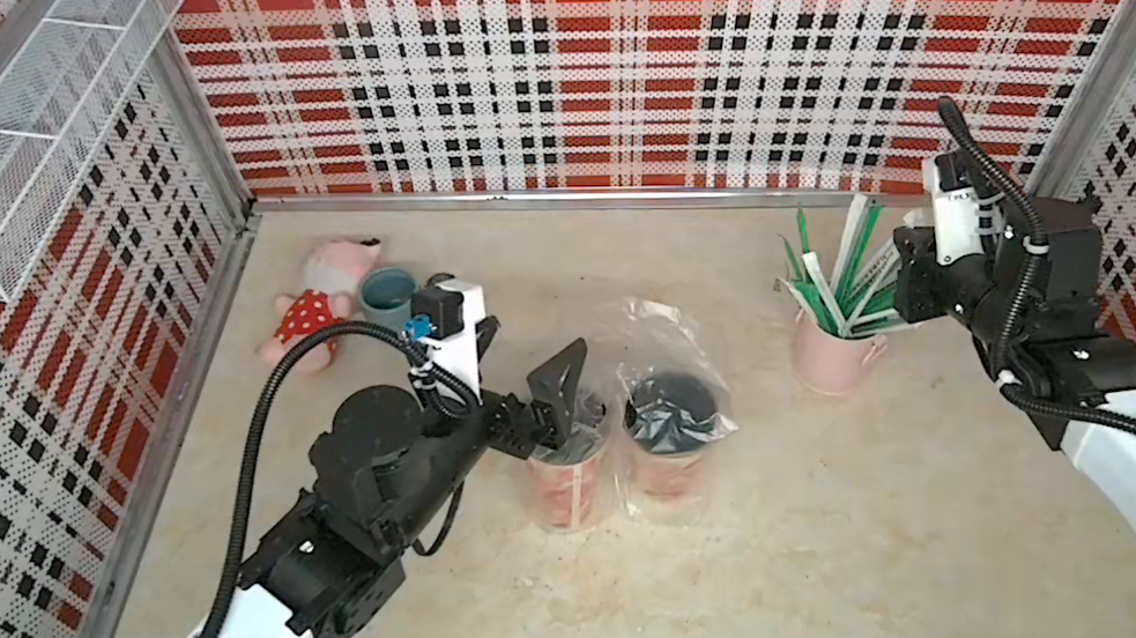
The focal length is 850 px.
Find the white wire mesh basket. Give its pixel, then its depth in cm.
(28, 124), 77.5 cm
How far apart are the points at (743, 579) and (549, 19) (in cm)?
69.7
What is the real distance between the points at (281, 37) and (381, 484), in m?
0.730
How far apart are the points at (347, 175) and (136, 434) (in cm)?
45.3
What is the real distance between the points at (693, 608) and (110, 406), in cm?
69.3
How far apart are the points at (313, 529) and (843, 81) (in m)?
0.890
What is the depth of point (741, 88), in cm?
115.8
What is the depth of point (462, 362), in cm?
61.6
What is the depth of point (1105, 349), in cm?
57.8
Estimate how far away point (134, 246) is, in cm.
102.7
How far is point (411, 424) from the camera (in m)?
0.537
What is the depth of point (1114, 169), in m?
1.110
